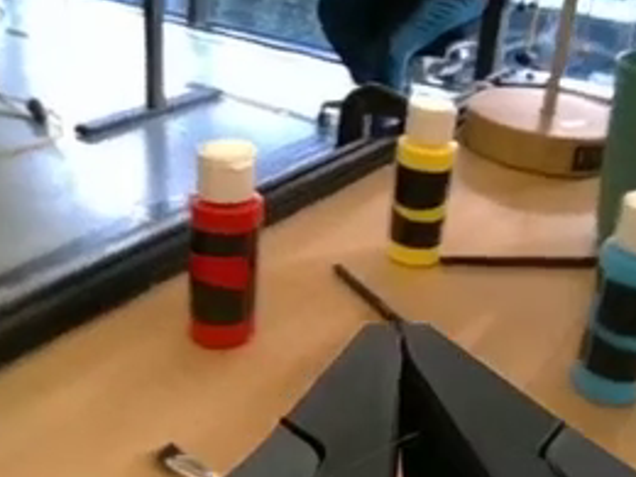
<question>Not the length, the width: how wide is the red paint bottle @ 226,201 in centimetres? Roughly is fine.</question>
<answer>The real-world width of the red paint bottle @ 226,201 is close to 3cm.</answer>
<question>Please estimate the real-world length of the red paint bottle @ 226,201, taking its longest visible dimension. (in centimetres) Roughly is fine.</question>
<answer>From one end to the other, the red paint bottle @ 226,201 is roughly 10cm.</answer>
<question>Please identify which of the red paint bottle @ 226,201 and the yellow bottle @ 426,147 is nearest the camera.</question>
<answer>The red paint bottle @ 226,201 and the yellow bottle @ 426,147 differ in depth, and the closer of them is the red paint bottle.</answer>
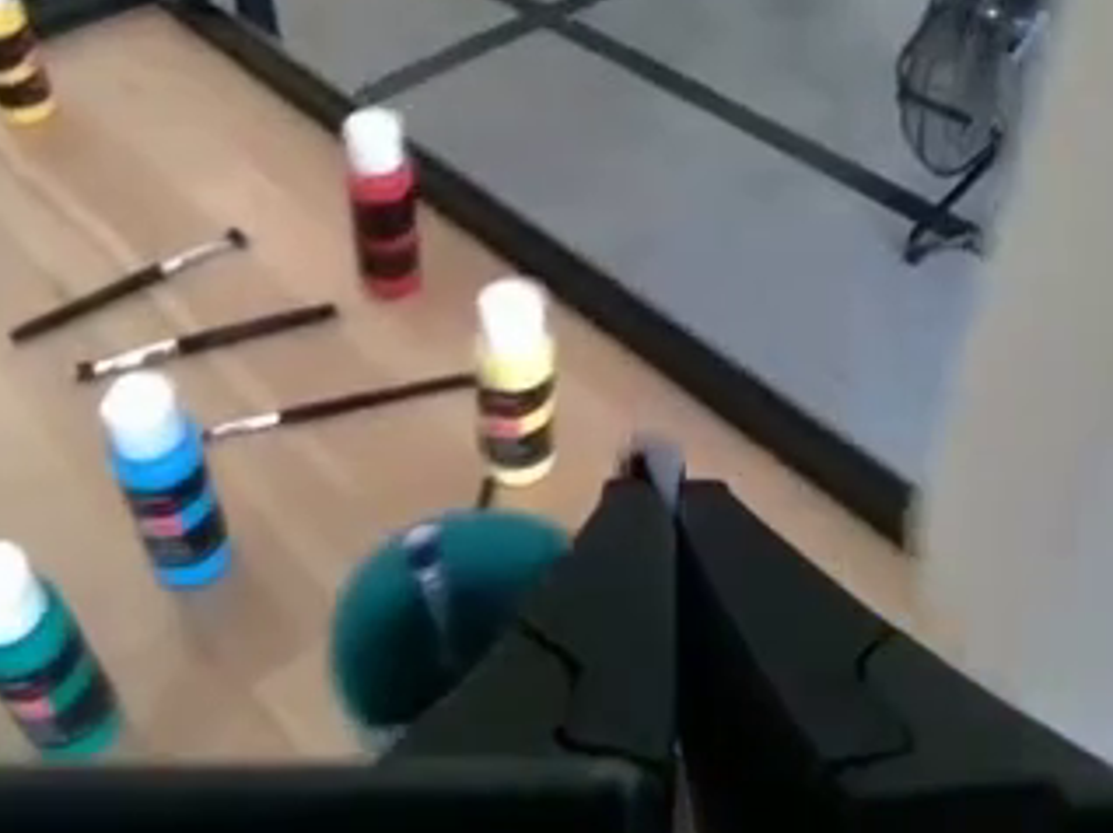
<question>Not the length, the width: how wide is the blue bottle @ 148,428 in centimetres? Roughly is fine.</question>
<answer>The real-world width of the blue bottle @ 148,428 is close to 3cm.</answer>
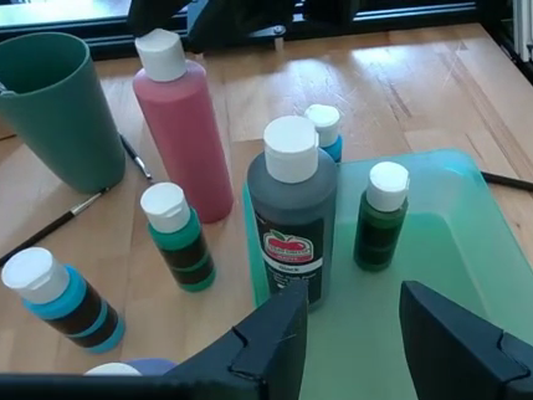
<question>Not the length, the width: how wide is the small dark green bottle @ 384,196 in centimetres? Roughly is fine.</question>
<answer>The real-world width of the small dark green bottle @ 384,196 is close to 3cm.</answer>
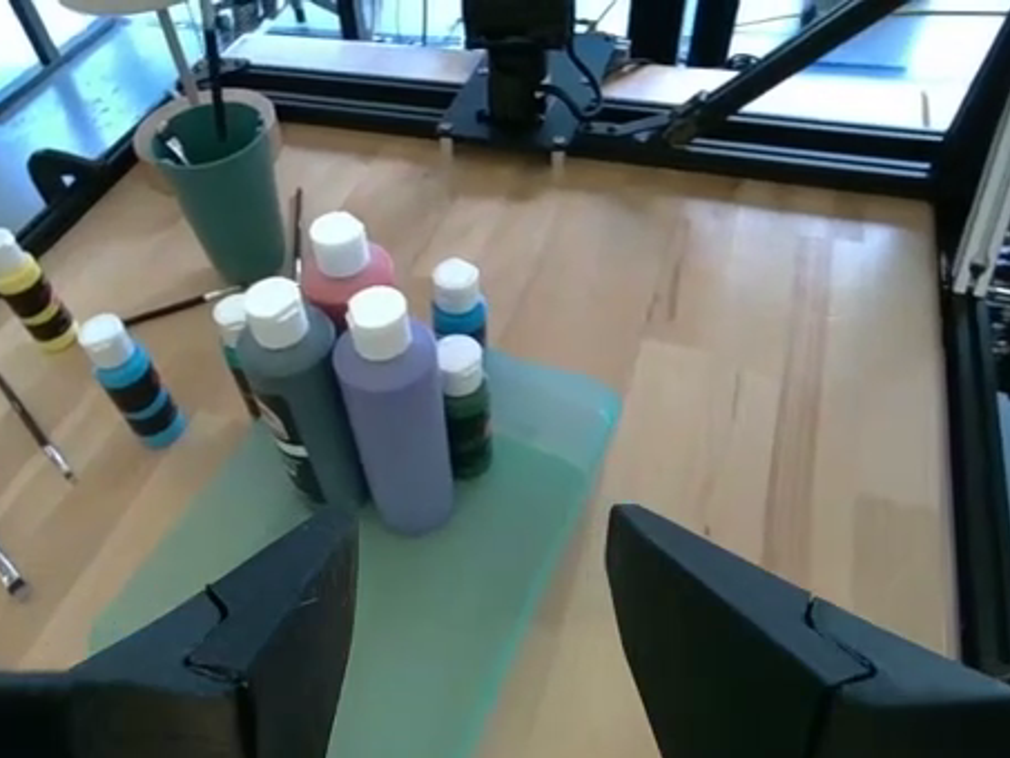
<question>Not the length, the width: how wide is the purple bottle @ 386,353 in centimetres? Roughly is fine.</question>
<answer>The real-world width of the purple bottle @ 386,353 is close to 4cm.</answer>
